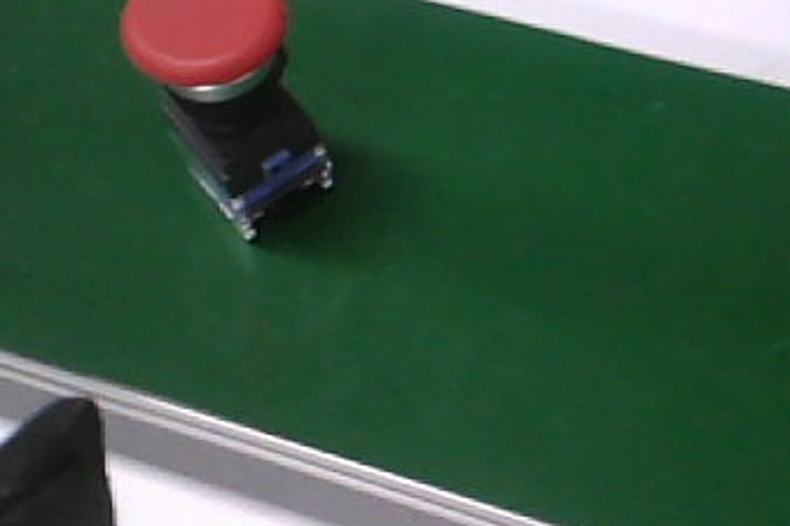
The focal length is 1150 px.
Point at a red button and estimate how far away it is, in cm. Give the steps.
Position in the image: (202, 22)
Opposite edges: (122, 21), (286, 21)
Apparent size = 286 - 122 = 164 px
Actual size ~ 3.5 cm
Depth = focal length * actual size / apparent size = 1150 * 3.5 / 164 = 24.5 cm
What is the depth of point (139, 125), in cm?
33.8
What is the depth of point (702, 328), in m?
0.302
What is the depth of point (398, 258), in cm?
31.4
